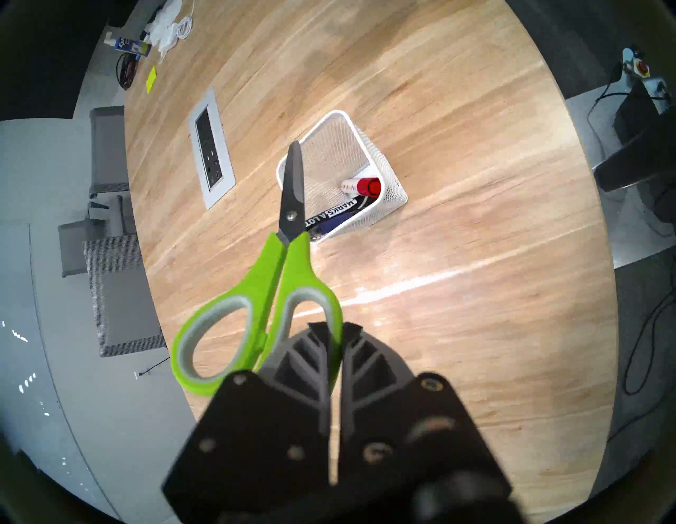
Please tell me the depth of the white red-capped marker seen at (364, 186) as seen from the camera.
22.0 centimetres.
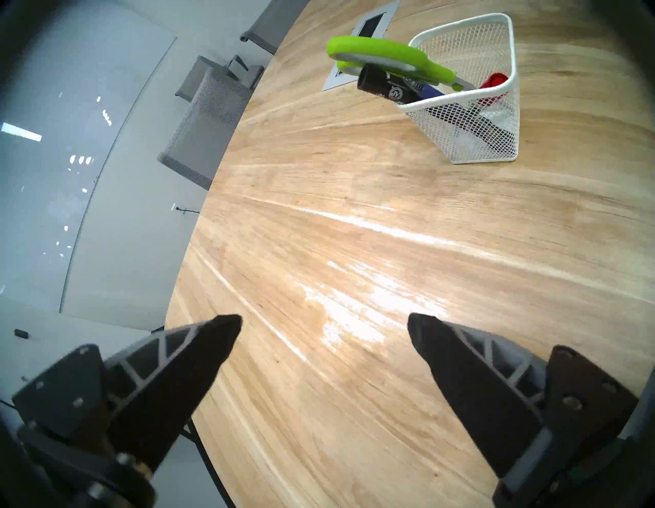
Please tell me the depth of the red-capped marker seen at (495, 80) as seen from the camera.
14.5 centimetres.
